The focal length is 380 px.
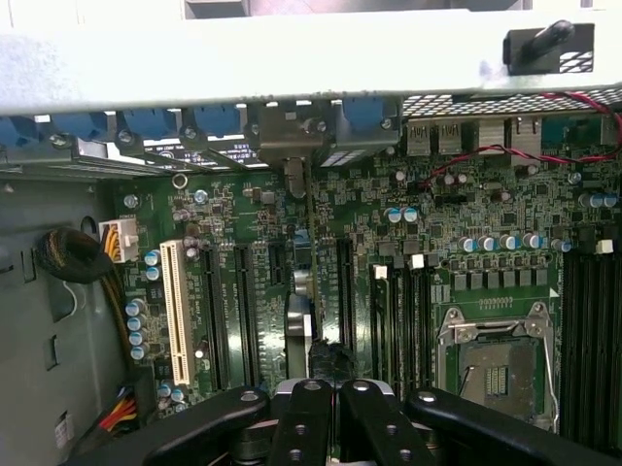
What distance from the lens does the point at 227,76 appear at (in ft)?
0.258

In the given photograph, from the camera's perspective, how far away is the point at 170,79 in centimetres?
7.8

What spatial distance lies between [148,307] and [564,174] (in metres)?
0.270

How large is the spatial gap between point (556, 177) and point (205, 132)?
219 mm

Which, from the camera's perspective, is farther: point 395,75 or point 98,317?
point 98,317

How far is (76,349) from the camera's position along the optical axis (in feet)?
0.639

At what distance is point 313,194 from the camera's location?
0.231 metres

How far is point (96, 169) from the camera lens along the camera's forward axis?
0.155 meters

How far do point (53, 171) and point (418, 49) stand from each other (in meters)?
0.141

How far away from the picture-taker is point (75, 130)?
10.8cm

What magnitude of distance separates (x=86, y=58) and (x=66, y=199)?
0.141 m

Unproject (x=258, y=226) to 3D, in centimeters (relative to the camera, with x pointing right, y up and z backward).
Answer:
(-3.2, 0.7, -23.2)

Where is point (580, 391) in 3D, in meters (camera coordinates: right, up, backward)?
(0.178, -0.102, -0.249)

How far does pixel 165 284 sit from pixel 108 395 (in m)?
0.073

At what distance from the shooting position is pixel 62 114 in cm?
8.1

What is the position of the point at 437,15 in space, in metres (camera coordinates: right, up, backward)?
(0.026, 0.046, -0.078)

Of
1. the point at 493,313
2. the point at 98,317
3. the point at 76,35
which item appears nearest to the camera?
the point at 76,35

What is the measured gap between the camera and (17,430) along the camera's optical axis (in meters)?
0.153

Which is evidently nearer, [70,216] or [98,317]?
[70,216]

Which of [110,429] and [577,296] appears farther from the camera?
[577,296]

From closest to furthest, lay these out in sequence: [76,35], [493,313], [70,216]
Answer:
[76,35] → [70,216] → [493,313]

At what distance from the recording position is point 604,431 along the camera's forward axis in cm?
25.2

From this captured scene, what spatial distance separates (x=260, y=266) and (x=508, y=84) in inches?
6.95
